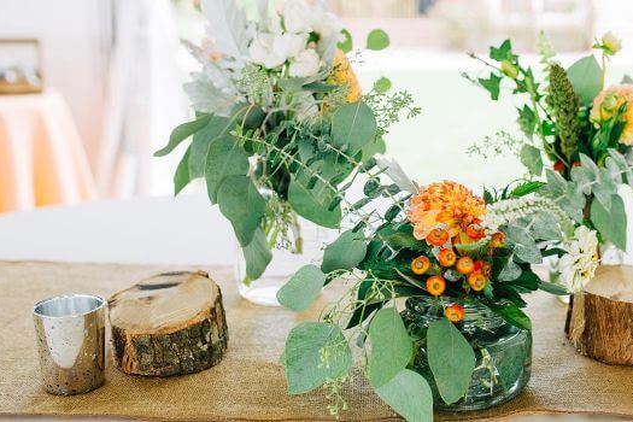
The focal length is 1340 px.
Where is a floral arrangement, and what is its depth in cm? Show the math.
Location: (587, 146)
Endpoints: (503, 42), (626, 245)
Size in pixels = sqrt((626 - 503)^2 + (245 - 42)^2) = 237 px
Actual size ≈ 20.4 cm
Distance = focal length * actual size / size in pixels = 1340 * 20.4 / 237 = 115.3 cm
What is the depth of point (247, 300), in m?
1.266
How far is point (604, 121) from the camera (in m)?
1.145
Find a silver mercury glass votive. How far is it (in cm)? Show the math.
Location: (71, 343)
Endpoints: (70, 294), (72, 393)
Size in pixels = sqrt((72 - 70)^2 + (393 - 294)^2) = 99 px
Actual size ≈ 7.7 cm
Distance = focal length * actual size / size in pixels = 1340 * 7.7 / 99 = 104.2 cm
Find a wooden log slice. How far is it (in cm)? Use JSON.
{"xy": [631, 317], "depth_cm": 108.0}
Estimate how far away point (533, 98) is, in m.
1.179
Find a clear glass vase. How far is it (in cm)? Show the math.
Location: (487, 353)
Endpoints: (404, 310), (526, 384)
Size in pixels = sqrt((526 - 404)^2 + (384 - 310)^2) = 143 px
Actual size ≈ 10.7 cm
Distance = focal length * actual size / size in pixels = 1340 * 10.7 / 143 = 100.3 cm
